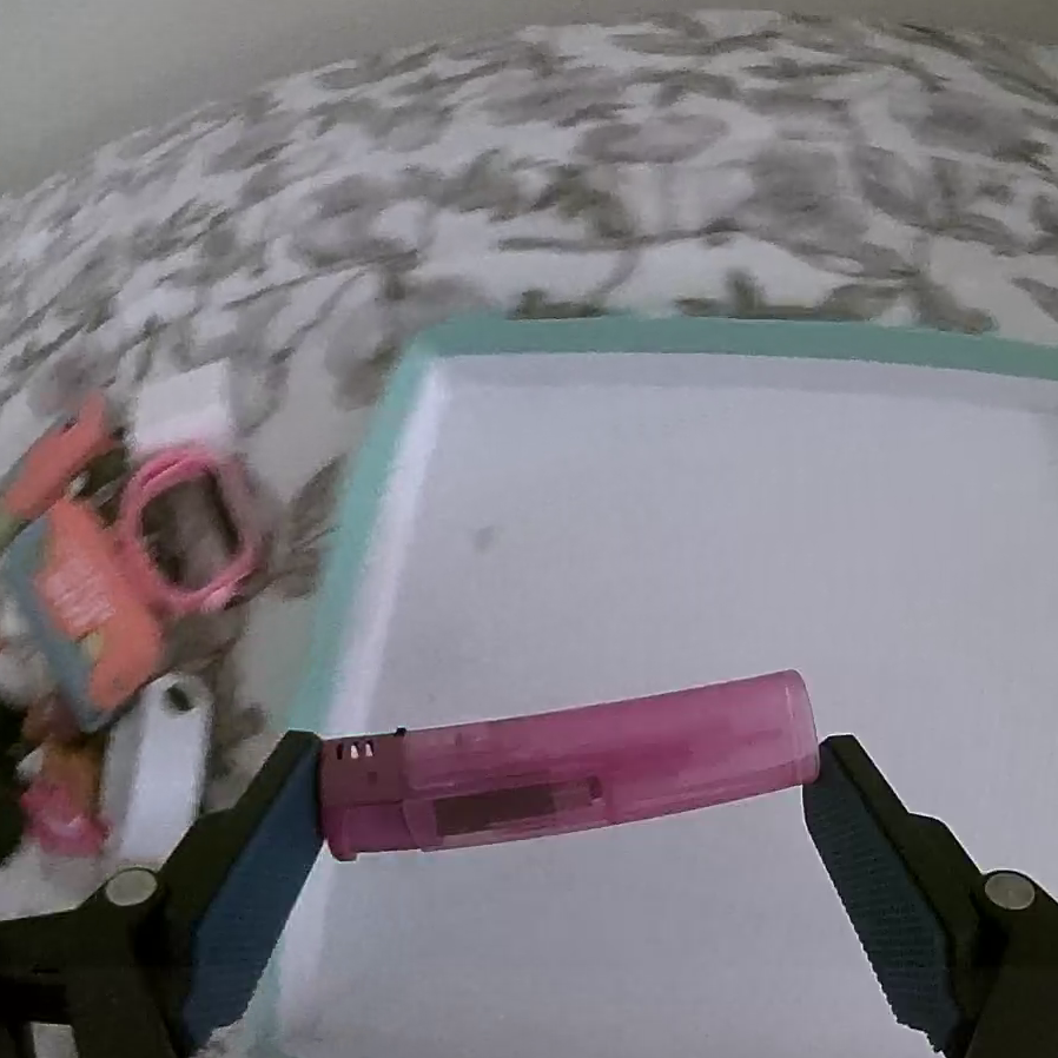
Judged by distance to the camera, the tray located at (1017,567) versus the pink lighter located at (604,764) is farther.
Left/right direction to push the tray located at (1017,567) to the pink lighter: left.
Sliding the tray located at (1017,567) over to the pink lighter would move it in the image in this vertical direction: down.
